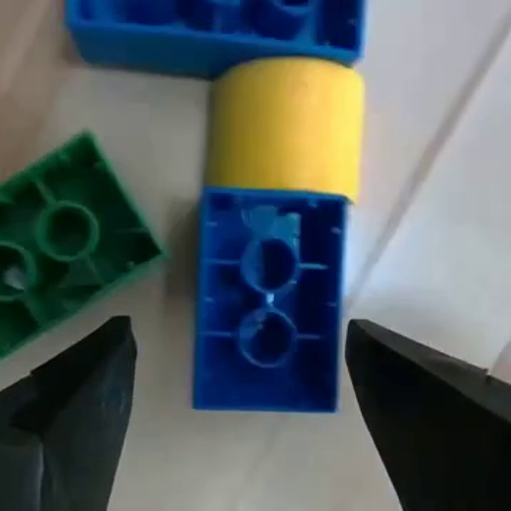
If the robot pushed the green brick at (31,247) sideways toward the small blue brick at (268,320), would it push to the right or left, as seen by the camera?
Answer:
right
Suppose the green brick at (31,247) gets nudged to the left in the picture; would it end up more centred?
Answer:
no
